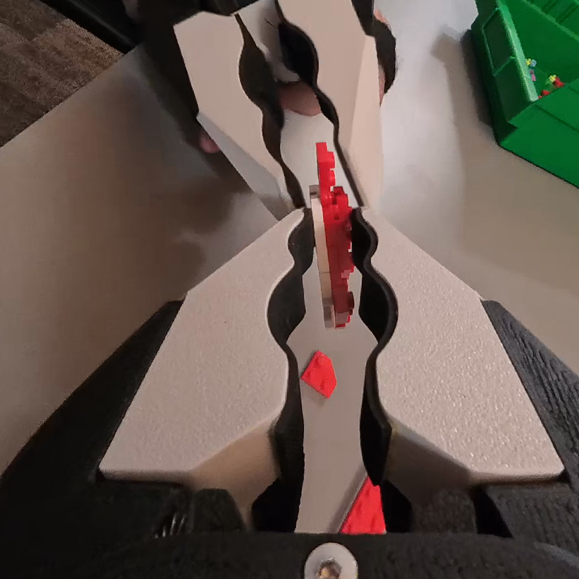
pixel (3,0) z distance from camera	1.185 meters.
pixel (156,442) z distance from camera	0.073 meters.
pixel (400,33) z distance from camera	0.395 meters.
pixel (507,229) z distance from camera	0.340 meters.
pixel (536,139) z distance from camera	0.371 meters.
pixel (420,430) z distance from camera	0.070 meters.
